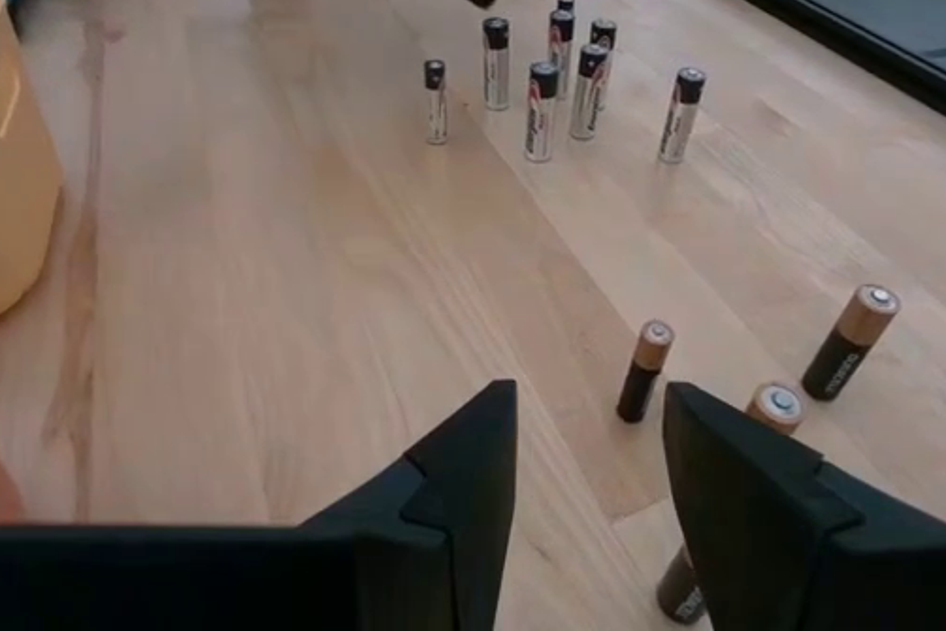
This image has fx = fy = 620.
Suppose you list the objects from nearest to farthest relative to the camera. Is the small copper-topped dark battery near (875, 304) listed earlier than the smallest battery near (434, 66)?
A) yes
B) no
A) yes
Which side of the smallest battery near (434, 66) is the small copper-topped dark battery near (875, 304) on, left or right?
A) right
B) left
A) right
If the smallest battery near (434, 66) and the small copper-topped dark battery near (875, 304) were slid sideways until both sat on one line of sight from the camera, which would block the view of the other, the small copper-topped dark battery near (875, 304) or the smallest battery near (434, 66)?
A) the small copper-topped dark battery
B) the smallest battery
A) the small copper-topped dark battery
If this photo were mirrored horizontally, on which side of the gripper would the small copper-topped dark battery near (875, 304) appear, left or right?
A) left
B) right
A) left
